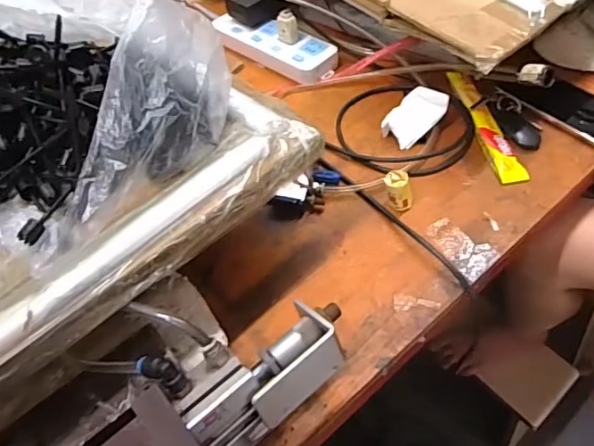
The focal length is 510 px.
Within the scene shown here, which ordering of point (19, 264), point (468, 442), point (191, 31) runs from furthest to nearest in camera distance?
point (468, 442)
point (191, 31)
point (19, 264)

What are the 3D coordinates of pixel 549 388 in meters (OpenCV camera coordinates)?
(0.494, 0.323, 0.988)

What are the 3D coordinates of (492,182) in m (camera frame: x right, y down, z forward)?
(0.221, -0.046, 0.560)

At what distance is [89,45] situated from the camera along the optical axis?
0.478m

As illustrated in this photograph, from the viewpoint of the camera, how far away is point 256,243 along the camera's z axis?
1.777 ft

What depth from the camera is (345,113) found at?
657 mm

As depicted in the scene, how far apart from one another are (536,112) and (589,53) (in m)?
0.131

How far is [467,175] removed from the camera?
22.50 inches

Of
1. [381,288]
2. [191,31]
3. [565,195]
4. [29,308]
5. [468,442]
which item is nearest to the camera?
[29,308]

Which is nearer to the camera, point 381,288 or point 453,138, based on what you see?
point 381,288

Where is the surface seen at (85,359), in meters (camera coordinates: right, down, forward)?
(-0.172, 0.110, 0.435)

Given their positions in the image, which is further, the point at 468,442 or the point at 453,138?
the point at 468,442

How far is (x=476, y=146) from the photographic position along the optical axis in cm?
59.8

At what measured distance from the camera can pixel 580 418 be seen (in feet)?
3.467

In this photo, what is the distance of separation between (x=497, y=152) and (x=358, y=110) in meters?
0.187

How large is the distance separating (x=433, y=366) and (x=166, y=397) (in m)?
0.877

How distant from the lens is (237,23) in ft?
2.511

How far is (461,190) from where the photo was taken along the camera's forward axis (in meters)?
0.559

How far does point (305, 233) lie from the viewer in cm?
54.4

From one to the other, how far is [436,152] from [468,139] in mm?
48

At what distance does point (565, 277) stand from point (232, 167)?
47.4 cm

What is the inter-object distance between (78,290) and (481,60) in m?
0.428

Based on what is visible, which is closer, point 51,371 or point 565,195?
point 51,371
